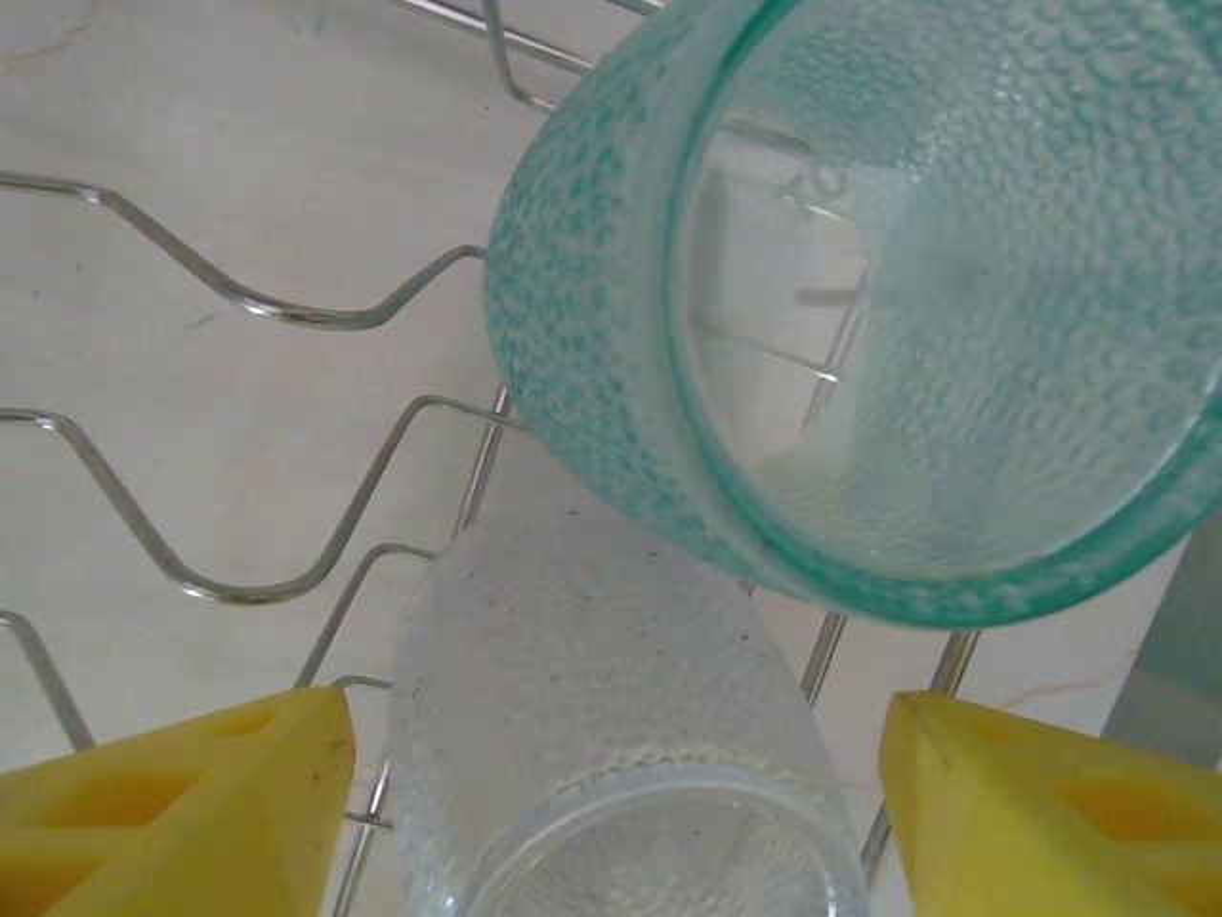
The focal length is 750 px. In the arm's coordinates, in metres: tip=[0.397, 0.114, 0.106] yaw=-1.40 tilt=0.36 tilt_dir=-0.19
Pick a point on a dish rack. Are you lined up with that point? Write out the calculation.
Dish rack: pixel (354, 864)
Spot straight below the gripper: (567, 548)
Error right in the picture ≈ -0.055 m
Error up in the picture ≈ -0.081 m
Picture right, in the arm's axes = (cos(yaw), sin(yaw)) = (cos(-1.40), sin(-1.40)) = (0.170, -0.985)
Picture up, in the arm's axes = (-sin(yaw), cos(yaw)) = (0.985, 0.170)
Move = error right × picture right + error up × picture up = -0.055 × (0.170, -0.985) + (-0.081) × (0.985, 0.170) = (-0.089, 0.040) m
Goal = tip + move = (0.397, 0.114) + (-0.089, 0.040) = (0.308, 0.154) m
Distance to move = √((-0.089)² + 0.040²) = 0.098 m
Lined up (within 0.02 m)? 0.098 ≥ 0.02, so no
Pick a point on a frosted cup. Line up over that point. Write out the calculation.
Frosted cup: pixel (854, 277)
Spot straight below the gripper: (567, 548)
Error right in the picture ≈ 0.069 m
Error up in the picture ≈ 0.064 m
Picture right, in the arm's axes = (cos(yaw), sin(yaw)) = (cos(-1.40), sin(-1.40)) = (0.170, -0.985)
Picture up, in the arm's axes = (-sin(yaw), cos(yaw)) = (0.985, 0.170)
Move = error right × picture right + error up × picture up = 0.069 × (0.170, -0.985) + 0.064 × (0.985, 0.170) = (0.075, -0.057) m
Goal = tip + move = (0.397, 0.114) + (0.075, -0.057) = (0.472, 0.057) m
Distance to move = √(0.075² + (-0.057)²) = 0.094 m
Lined up to begin with (within 0.02 m)? 0.094 ≥ 0.02, so no
